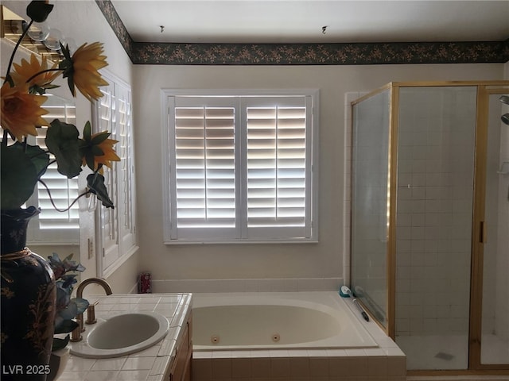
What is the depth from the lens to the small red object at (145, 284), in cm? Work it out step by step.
Opposite edges: (144, 271), (145, 293)
Real span across the view ≈ 17.1 cm
Apparent span = √((145 - 144)² + (293 - 271)²) = 22 px
Focal length ≈ 360 px
Distance = focal length × real span / apparent span = 360 × 17.1 / 22 = 279.8 cm
